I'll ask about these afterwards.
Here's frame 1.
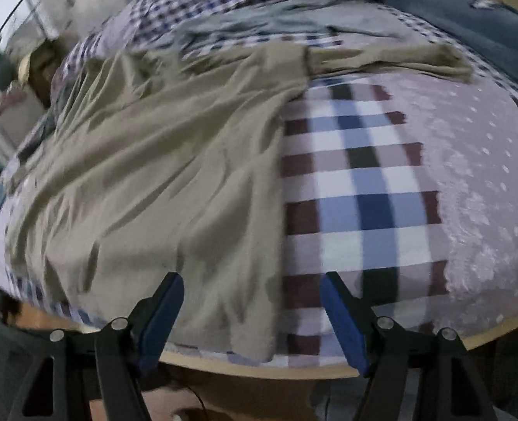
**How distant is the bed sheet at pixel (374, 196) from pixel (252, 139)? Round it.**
11 centimetres.

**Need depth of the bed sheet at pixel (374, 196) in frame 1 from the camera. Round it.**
15 centimetres.

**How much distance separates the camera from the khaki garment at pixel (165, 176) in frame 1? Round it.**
21 centimetres.

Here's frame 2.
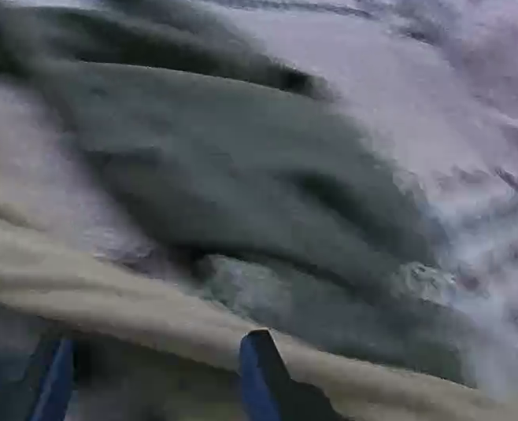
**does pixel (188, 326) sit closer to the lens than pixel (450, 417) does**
Yes.

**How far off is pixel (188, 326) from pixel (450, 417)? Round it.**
13 centimetres.

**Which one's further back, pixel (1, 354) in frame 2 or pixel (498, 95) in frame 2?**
Pixel (498, 95) in frame 2.

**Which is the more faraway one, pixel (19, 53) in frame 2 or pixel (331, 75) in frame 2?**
Pixel (331, 75) in frame 2.

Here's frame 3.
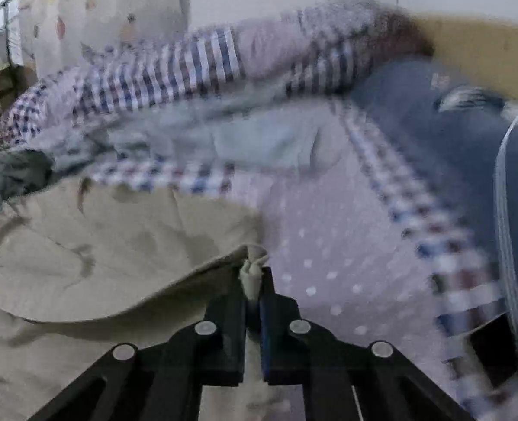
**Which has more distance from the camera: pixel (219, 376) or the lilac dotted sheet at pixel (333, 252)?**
The lilac dotted sheet at pixel (333, 252).

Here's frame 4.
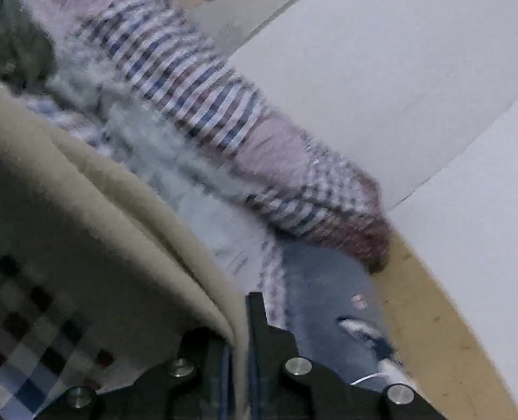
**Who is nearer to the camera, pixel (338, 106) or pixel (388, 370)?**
Pixel (388, 370).

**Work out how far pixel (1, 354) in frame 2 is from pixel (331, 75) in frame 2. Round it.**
32 centimetres.

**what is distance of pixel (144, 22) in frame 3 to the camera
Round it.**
102 centimetres.

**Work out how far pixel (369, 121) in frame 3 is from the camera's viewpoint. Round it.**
66 centimetres.

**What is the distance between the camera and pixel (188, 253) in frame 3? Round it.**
30 centimetres.

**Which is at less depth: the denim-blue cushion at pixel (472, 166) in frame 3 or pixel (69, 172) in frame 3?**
The denim-blue cushion at pixel (472, 166) in frame 3.

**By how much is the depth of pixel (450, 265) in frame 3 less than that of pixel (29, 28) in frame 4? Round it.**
16 centimetres.

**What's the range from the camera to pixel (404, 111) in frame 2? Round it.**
41 centimetres.

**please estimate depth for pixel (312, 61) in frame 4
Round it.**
137 centimetres.

